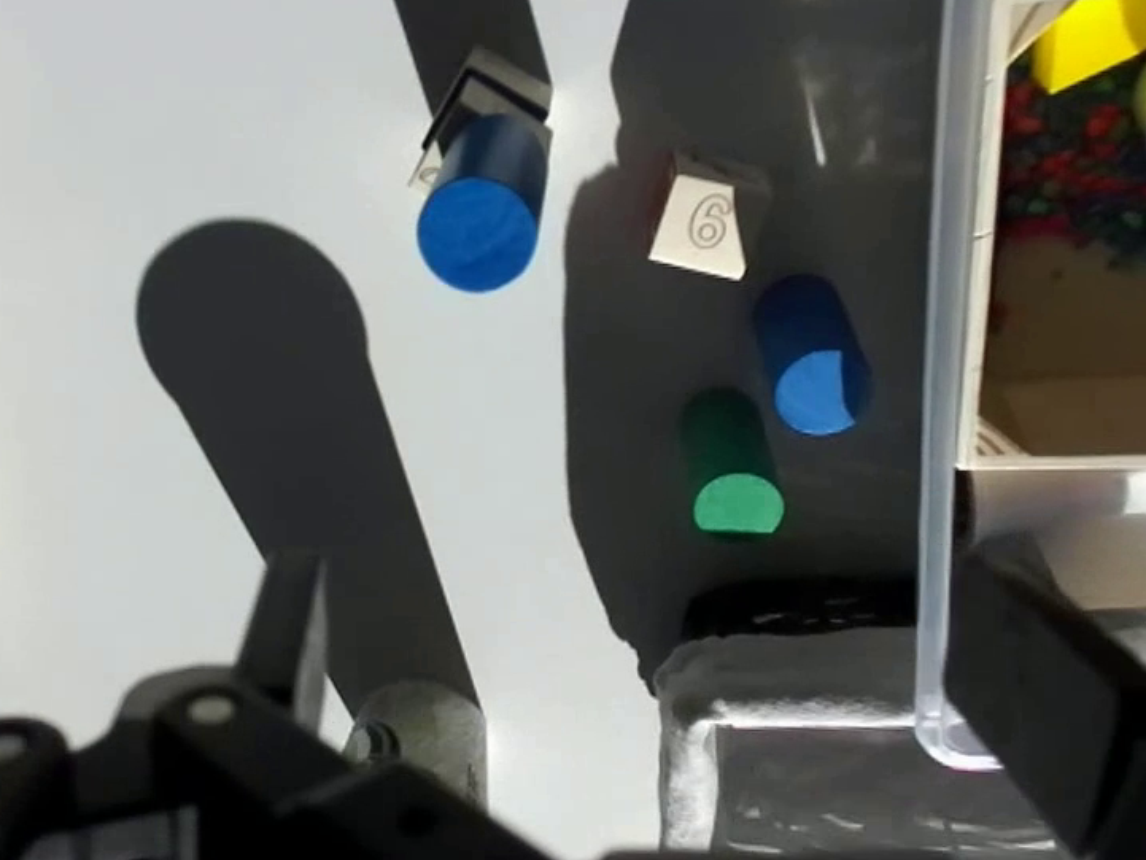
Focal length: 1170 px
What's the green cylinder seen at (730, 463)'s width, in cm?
3
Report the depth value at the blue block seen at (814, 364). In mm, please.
348
